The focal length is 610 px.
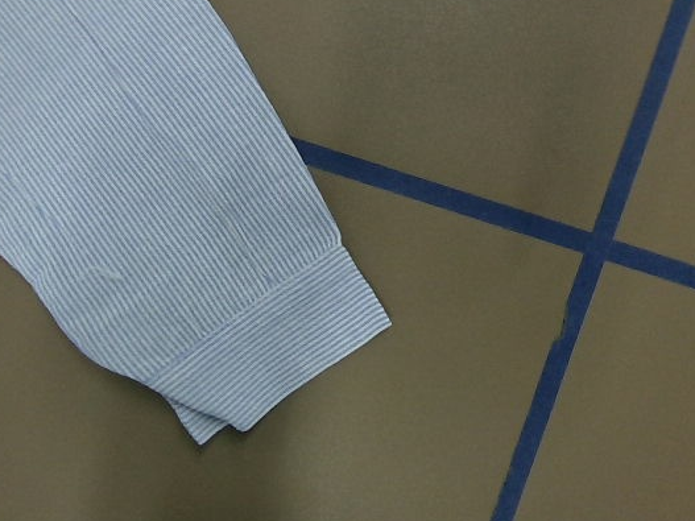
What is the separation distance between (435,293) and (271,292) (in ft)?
0.243

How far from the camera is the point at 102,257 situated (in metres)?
0.263

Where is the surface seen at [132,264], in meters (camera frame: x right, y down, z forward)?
(-0.094, 0.002, 0.263)

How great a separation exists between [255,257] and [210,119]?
63 mm

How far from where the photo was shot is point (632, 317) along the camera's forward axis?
0.915 feet

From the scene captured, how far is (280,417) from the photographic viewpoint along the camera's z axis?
27.7 cm

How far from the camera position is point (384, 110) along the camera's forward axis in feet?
0.897

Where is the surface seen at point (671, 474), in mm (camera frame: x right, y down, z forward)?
(148, 98, 282)

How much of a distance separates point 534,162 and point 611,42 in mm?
62

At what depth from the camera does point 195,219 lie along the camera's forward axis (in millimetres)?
263

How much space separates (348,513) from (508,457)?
0.078 metres

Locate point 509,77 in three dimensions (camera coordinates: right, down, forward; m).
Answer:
(0.071, -0.081, 0.274)

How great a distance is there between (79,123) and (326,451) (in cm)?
18.3

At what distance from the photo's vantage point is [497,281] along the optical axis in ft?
0.909

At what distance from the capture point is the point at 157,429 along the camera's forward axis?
0.275 m

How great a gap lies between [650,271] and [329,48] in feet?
0.572

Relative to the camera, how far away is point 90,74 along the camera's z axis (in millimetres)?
264

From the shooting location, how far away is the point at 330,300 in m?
0.268
